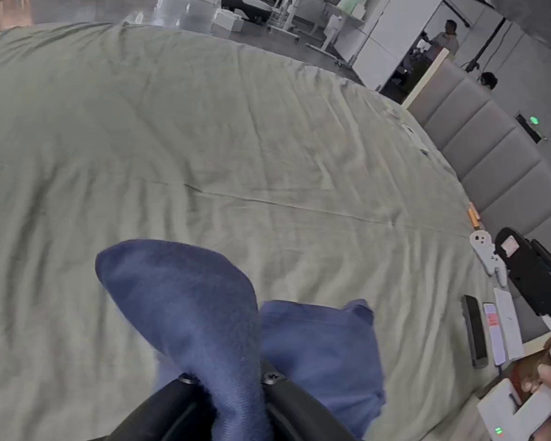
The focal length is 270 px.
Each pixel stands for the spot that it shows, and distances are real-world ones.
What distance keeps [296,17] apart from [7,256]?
227.40 inches

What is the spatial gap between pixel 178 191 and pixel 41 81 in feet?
1.392

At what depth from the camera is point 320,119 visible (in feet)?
2.128

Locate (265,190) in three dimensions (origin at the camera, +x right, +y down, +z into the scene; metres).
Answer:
(-0.014, -0.045, 0.405)

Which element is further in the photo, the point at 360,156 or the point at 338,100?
the point at 338,100

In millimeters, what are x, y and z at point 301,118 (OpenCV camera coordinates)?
(66, -239, 607)

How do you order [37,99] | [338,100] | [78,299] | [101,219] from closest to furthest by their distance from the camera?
[78,299]
[101,219]
[37,99]
[338,100]

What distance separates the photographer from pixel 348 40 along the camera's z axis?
3.295 m

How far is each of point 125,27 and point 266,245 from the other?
86.1cm

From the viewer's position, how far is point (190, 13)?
8.771ft

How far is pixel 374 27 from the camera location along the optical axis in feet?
8.993

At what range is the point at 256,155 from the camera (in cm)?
44.9

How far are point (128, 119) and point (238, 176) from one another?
21.0 cm

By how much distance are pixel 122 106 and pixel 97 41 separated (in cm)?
39.3

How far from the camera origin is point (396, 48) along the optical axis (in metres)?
2.353

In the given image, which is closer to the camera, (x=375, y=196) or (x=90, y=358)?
(x=90, y=358)

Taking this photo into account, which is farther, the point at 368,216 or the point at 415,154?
the point at 415,154

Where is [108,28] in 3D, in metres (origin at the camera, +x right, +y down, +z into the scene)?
(-0.493, -0.634, 0.602)

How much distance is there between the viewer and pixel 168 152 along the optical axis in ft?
1.208

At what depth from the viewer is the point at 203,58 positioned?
0.634m

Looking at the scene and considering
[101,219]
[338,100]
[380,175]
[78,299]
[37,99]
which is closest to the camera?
[78,299]

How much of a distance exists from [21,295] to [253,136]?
434mm

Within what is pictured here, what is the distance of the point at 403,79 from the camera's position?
4305 millimetres
